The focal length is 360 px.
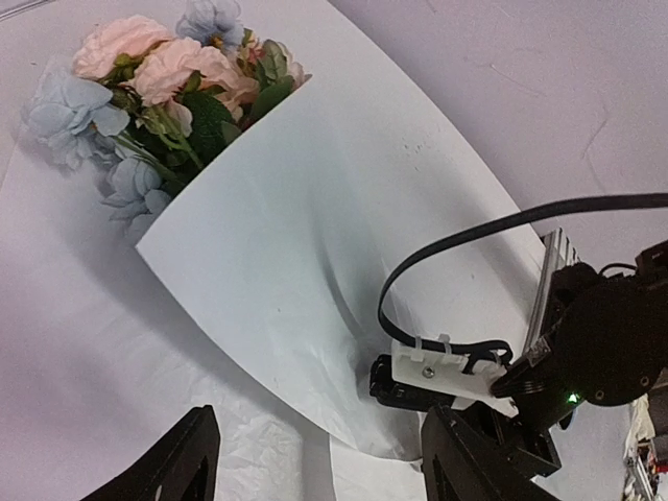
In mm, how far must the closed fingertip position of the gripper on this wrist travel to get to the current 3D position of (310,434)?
171

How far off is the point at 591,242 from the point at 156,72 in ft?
2.254

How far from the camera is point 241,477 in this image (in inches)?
7.96

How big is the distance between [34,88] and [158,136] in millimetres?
153

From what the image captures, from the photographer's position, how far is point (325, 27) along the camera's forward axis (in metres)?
0.467

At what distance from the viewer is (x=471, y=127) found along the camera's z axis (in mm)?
542

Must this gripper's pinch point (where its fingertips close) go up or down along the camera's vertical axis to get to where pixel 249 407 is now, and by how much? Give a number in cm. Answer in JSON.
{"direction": "down", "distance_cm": 6.2}

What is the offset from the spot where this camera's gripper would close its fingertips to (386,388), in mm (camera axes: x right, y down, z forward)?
(37, 35, 106)

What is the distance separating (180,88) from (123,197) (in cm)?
8.4

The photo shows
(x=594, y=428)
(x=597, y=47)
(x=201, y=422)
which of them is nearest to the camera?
(x=201, y=422)

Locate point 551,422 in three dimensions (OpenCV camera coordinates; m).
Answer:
(0.151, 0.118, 0.183)

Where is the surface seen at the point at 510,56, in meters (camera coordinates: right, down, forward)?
(0.283, -0.285, 0.439)

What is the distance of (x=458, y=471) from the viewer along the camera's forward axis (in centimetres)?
7.0

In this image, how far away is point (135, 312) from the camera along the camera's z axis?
0.213 metres

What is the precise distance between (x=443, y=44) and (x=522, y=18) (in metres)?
0.139

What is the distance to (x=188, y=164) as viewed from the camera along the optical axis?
23.2cm

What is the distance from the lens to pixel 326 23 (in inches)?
18.63

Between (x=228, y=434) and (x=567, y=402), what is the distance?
0.734 feet

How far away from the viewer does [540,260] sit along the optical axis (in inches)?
20.44

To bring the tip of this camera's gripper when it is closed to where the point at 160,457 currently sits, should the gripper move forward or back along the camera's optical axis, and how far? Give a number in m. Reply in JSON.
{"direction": "back", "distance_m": 0.030}

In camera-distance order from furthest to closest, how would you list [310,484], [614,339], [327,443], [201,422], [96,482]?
[327,443]
[310,484]
[96,482]
[614,339]
[201,422]

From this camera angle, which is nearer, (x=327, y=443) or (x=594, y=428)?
(x=327, y=443)

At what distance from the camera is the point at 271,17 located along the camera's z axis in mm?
416

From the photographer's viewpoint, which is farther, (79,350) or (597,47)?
(597,47)

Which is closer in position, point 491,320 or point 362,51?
point 491,320

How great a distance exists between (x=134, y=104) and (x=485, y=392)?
11.87 inches

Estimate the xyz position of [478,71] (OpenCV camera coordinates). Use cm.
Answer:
(24.3, -27.3, 48.2)
